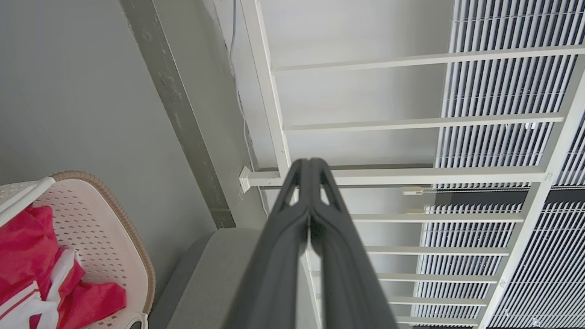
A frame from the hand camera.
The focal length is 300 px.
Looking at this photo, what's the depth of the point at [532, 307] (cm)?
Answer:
128.6 cm
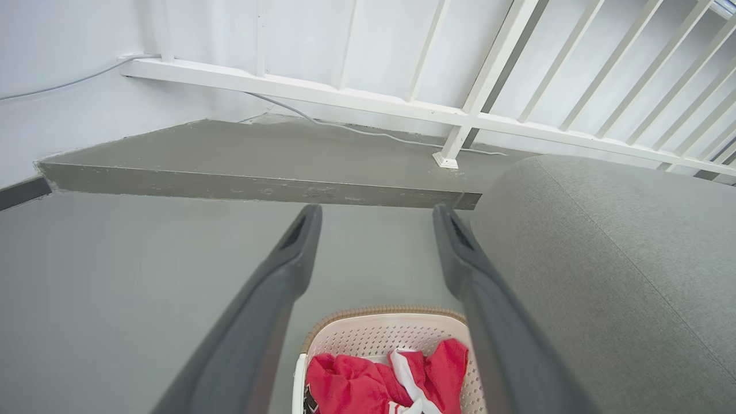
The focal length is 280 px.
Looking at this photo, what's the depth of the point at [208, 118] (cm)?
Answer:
76.0 cm
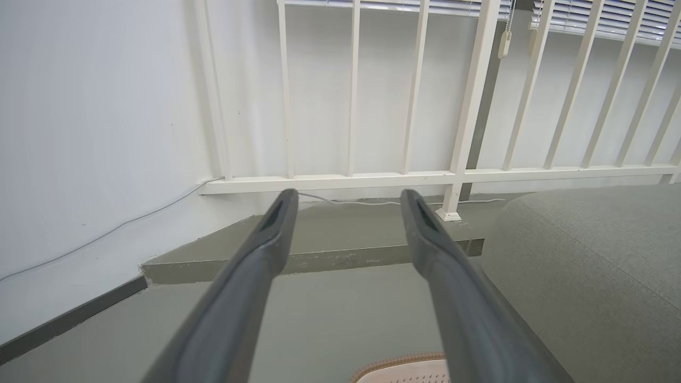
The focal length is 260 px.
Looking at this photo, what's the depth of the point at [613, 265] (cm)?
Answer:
37.9 cm
